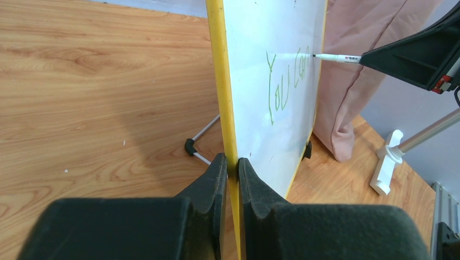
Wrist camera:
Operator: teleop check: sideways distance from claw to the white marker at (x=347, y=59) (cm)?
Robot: My estimate is 14.6 centimeters right.
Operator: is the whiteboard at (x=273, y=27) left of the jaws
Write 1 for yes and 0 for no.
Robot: 0
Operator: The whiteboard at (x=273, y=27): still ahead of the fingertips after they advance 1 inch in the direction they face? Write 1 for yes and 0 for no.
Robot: 1
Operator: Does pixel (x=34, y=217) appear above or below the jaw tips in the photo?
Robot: Pixel (x=34, y=217) appears below the jaw tips in the photo.
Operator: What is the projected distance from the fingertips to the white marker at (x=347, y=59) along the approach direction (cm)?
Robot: Around 19.2 centimeters forward.
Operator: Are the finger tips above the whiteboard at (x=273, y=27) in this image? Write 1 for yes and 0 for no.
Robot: 0.
